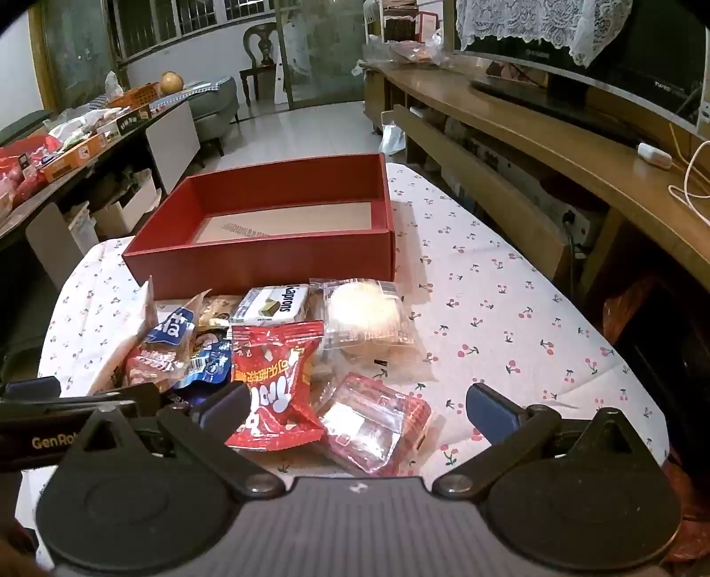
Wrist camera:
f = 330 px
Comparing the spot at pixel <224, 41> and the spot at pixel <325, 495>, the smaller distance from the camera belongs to the spot at pixel <325, 495>.
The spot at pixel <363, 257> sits 28.8 cm from the camera.
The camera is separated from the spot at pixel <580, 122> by 37.1 cm.
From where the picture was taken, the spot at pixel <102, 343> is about 29.0 cm away.
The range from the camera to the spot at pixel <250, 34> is 248.1 cm.
